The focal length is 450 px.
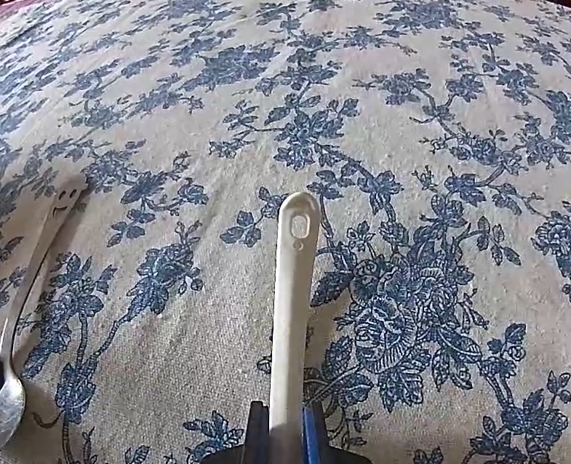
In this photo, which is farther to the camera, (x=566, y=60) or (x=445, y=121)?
(x=566, y=60)

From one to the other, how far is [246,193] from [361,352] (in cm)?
9.2

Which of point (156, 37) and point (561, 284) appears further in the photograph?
point (156, 37)

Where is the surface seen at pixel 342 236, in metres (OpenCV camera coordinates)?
(0.023, 0.002, 0.181)

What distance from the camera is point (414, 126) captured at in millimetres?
232

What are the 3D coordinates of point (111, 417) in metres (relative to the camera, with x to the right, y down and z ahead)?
(-0.060, 0.061, 0.135)

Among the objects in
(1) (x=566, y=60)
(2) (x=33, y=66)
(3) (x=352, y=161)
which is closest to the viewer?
(3) (x=352, y=161)

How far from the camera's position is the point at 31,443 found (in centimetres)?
12.8

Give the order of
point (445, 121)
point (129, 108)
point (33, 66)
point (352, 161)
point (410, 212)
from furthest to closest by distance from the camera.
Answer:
point (33, 66)
point (129, 108)
point (445, 121)
point (352, 161)
point (410, 212)

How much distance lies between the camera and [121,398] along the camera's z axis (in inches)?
5.49

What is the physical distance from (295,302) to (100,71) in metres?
0.278

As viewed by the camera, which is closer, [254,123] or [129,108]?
[254,123]

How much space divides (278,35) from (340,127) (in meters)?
0.140

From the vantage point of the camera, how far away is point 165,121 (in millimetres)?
252

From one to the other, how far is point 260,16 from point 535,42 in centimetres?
23.8

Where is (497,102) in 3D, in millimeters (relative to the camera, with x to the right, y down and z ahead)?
(129, -84, 249)

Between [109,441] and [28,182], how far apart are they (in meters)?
0.170

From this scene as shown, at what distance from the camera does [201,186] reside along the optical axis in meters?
0.209

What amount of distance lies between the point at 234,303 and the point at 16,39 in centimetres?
50.5

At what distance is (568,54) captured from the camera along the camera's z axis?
31.0cm

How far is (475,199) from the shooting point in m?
0.191

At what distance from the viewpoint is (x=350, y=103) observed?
0.249 metres

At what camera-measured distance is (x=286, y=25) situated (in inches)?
13.42
